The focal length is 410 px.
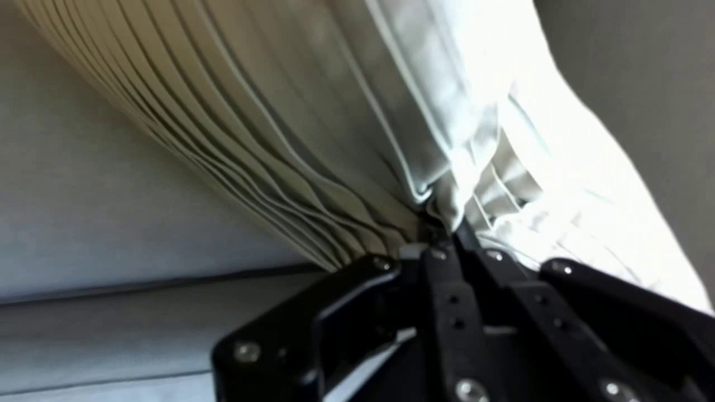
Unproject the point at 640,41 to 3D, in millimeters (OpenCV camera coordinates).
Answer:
(255, -146, 375)

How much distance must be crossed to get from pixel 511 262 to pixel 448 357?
5.9cm

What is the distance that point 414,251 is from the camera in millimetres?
141

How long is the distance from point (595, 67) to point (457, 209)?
0.366 meters

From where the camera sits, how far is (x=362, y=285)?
0.109 metres

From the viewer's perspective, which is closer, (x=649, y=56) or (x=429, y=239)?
(x=429, y=239)

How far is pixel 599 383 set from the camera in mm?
71

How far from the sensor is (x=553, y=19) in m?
0.437

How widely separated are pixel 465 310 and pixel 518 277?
3.1 centimetres

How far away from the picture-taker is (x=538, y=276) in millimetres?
122

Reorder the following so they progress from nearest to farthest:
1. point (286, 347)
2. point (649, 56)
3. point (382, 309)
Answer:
point (286, 347), point (382, 309), point (649, 56)

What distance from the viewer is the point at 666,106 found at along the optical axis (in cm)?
36.4

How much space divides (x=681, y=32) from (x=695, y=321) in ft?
1.184

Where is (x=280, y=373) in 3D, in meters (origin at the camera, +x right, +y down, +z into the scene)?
(-0.017, 0.035, 0.084)

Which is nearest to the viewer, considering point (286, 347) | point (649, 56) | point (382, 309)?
point (286, 347)

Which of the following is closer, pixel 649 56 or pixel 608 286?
pixel 608 286

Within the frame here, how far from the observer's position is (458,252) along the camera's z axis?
13.9cm

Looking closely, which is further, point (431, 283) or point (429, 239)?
point (429, 239)

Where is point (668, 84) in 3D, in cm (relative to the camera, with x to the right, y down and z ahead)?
(27.1, -10.2, 36.1)

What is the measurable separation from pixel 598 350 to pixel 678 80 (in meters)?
0.382

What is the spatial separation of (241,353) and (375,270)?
44 mm

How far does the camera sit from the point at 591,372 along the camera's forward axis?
2.87 inches

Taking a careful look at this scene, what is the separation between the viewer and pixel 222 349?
0.086 m
